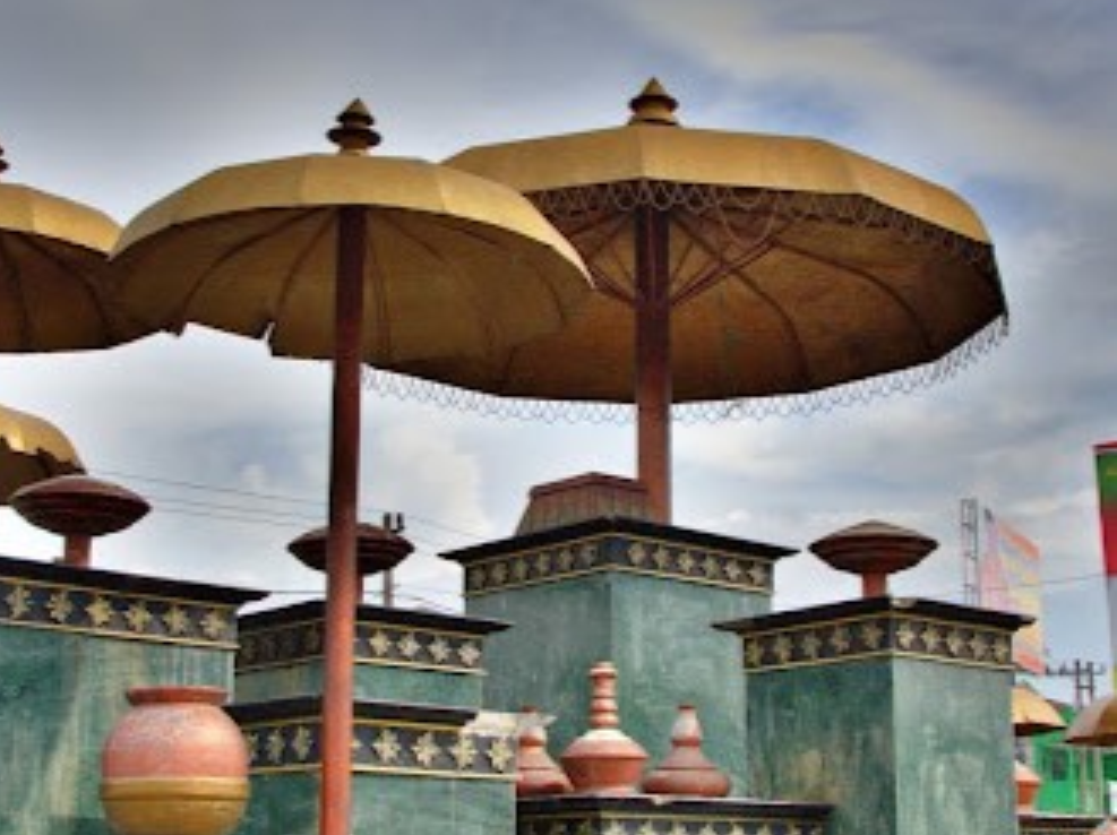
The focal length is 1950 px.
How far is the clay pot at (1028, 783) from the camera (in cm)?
1355.5
